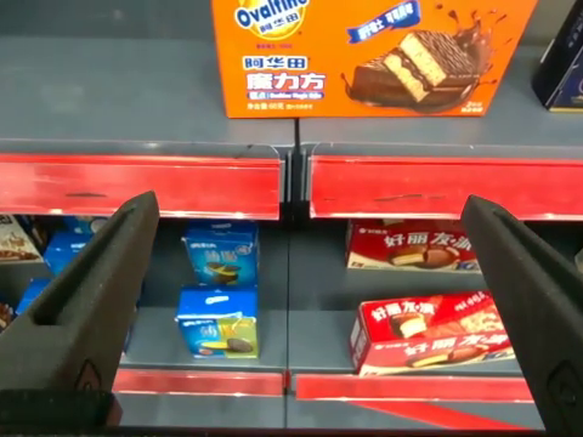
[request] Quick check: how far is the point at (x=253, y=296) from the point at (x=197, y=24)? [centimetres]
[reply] 29.5 centimetres
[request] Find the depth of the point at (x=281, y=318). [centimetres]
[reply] 57.1 centimetres.
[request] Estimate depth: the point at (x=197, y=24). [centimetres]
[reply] Estimated at 35.0 centimetres.
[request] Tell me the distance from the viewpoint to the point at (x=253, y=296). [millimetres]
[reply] The point at (x=253, y=296) sits about 472 millimetres away.
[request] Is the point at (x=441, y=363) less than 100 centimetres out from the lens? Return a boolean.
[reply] True
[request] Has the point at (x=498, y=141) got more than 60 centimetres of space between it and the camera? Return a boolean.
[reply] False
